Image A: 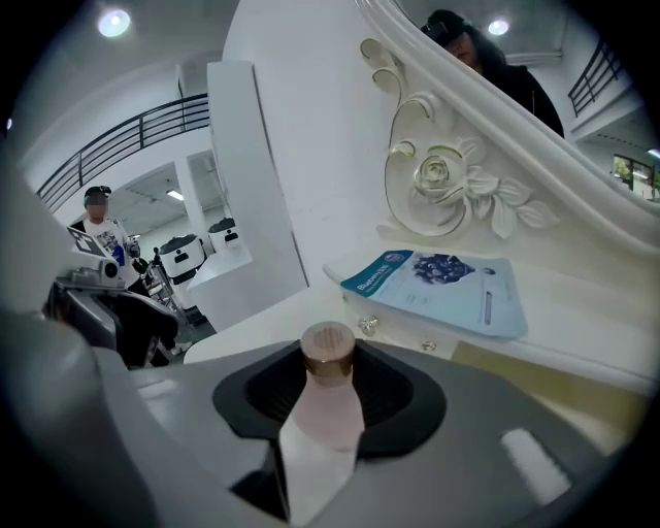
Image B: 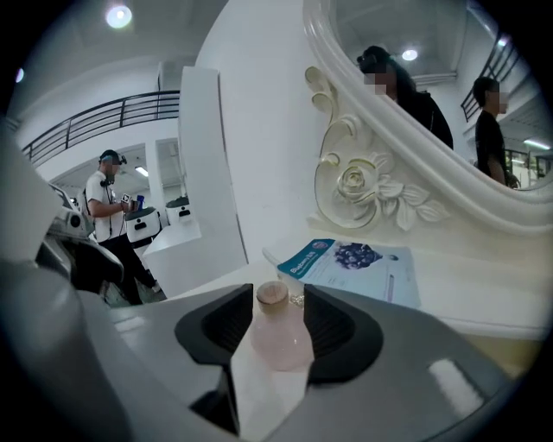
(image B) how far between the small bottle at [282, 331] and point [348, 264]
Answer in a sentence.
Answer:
It's about 13.3 cm.
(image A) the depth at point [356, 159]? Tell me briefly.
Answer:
Around 29.9 cm.
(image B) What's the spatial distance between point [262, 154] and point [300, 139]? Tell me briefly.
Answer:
approx 18.5 cm
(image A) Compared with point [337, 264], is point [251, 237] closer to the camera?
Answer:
no
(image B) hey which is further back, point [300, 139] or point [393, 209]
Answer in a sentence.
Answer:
I'd go with point [300, 139].
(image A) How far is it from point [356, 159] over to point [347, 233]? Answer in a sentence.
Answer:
It's about 19.1 cm.
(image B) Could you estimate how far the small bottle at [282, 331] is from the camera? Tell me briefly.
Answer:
15.1 cm.
